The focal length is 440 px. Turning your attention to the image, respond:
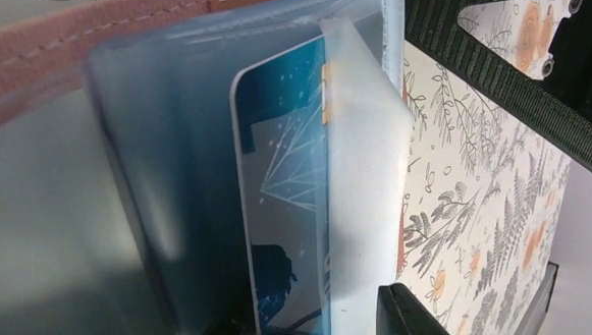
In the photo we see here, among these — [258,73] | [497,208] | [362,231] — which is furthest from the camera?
[497,208]

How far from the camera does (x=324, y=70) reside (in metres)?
0.07

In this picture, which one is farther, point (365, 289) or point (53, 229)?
point (365, 289)

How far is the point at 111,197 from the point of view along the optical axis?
68 millimetres

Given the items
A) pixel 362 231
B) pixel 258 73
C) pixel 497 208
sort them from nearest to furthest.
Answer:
1. pixel 258 73
2. pixel 362 231
3. pixel 497 208

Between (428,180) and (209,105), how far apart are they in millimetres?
120

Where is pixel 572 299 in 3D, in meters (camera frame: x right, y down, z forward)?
(0.404, 0.194, 0.629)

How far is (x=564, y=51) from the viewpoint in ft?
0.41

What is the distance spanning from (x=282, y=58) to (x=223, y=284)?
0.152 feet

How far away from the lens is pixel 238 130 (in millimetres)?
62

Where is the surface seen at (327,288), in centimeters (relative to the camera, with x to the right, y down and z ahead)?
(0.7, 2.4, 9.0)

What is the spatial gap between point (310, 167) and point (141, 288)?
0.04 meters

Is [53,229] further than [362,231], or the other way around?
[362,231]

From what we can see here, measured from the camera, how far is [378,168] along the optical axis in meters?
0.09

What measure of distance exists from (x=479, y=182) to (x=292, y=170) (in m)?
0.18

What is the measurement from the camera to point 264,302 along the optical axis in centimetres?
7.7

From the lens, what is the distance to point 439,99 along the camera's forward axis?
0.522 ft

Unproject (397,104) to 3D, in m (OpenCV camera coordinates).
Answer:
(0.020, -0.012, 0.084)

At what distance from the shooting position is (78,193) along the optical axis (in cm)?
6.5

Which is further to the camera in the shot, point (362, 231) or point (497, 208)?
point (497, 208)

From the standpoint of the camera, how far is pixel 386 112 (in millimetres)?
83

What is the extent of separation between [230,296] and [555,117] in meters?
0.09

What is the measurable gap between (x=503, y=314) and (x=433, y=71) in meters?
0.32
